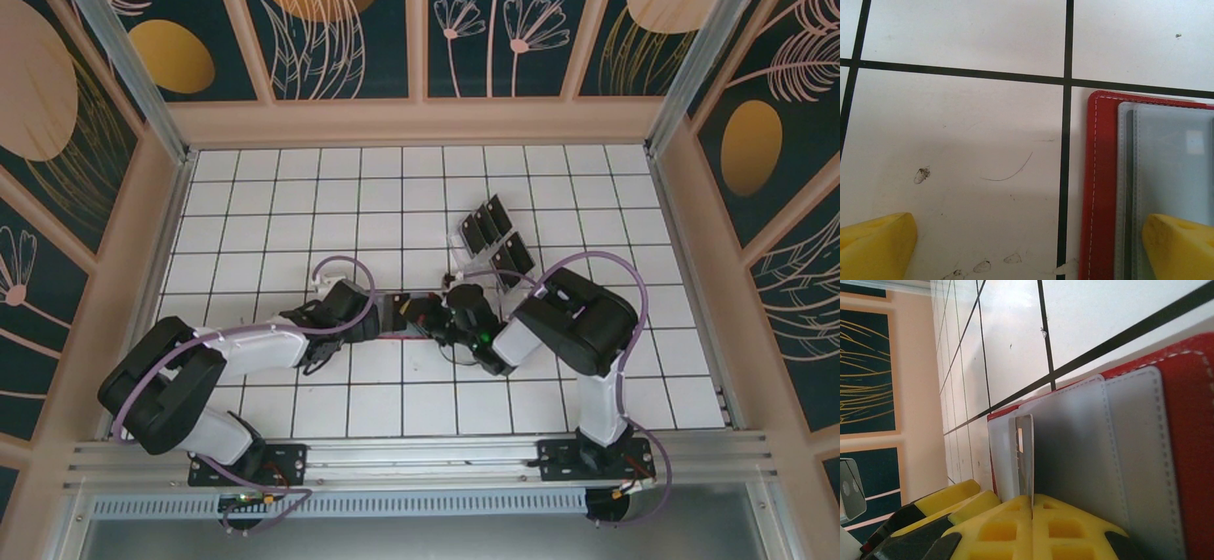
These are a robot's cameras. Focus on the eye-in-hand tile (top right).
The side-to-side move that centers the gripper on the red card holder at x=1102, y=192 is three centimetres right.
